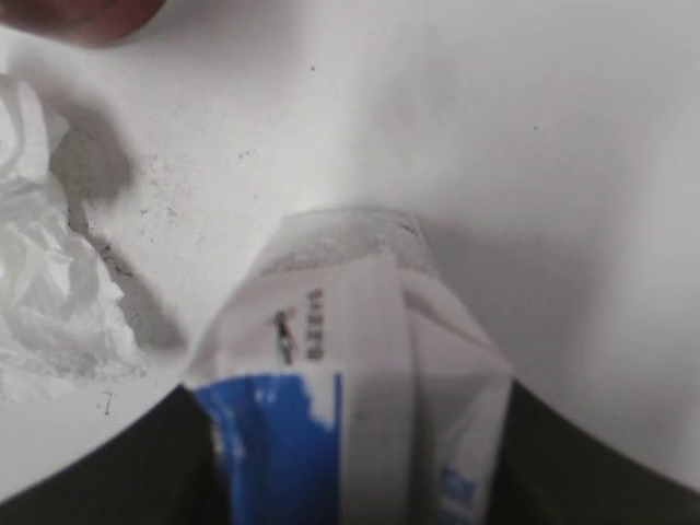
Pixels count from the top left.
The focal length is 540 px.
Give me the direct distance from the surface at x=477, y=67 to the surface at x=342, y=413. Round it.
About 0.12 m, straight-line.
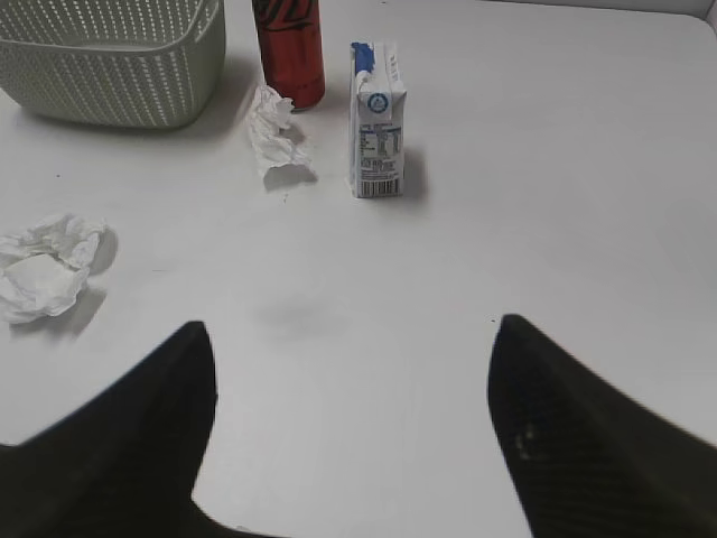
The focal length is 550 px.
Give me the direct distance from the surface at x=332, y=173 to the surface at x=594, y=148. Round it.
About 0.23 m, straight-line.
